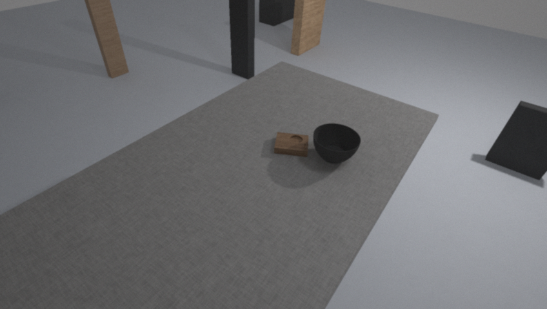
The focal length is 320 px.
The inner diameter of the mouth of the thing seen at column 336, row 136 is 12.8 centimeters.
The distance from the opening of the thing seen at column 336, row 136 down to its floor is 6.3 centimeters.
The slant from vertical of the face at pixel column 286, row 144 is 89 degrees.
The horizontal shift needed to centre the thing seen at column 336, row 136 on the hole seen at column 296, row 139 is 11.5 centimeters.
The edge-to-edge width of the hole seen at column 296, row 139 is 3.8 centimeters.
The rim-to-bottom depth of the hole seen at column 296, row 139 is 0.6 centimeters.
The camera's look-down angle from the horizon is 40 degrees.
